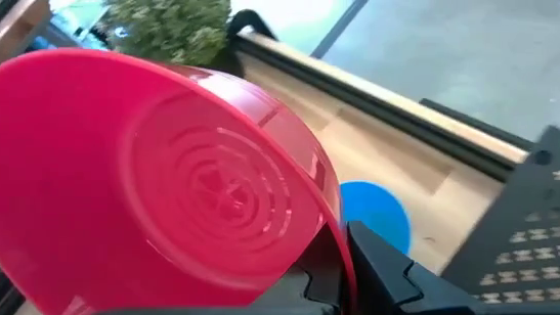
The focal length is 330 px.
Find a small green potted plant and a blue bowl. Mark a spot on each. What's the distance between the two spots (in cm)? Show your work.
Small green potted plant: at (167, 31), depth ≈ 40.2 cm
Blue bowl: at (372, 206), depth ≈ 36.4 cm
Difference across the image ≈ 32.1 cm
Depth difference = 40.2 - 36.4 = 3.8 cm
Total distance = √(difference across the image² + depth difference²) = √(32.1² + 3.8²) = 32.3 cm
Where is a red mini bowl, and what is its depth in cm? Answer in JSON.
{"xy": [167, 198], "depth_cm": 13.7}
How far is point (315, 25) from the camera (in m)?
1.769
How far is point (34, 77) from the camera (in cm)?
9.0
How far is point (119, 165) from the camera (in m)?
0.130
